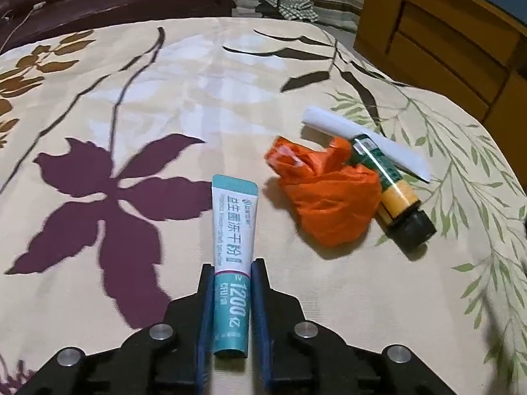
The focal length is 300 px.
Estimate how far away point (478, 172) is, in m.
0.182
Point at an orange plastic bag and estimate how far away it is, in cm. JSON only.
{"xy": [336, 199], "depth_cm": 12.5}
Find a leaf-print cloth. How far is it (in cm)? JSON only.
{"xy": [75, 223], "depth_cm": 14.1}
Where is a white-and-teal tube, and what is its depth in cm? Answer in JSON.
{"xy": [234, 197], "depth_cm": 14.4}
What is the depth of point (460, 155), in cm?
19.1
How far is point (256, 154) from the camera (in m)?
0.176
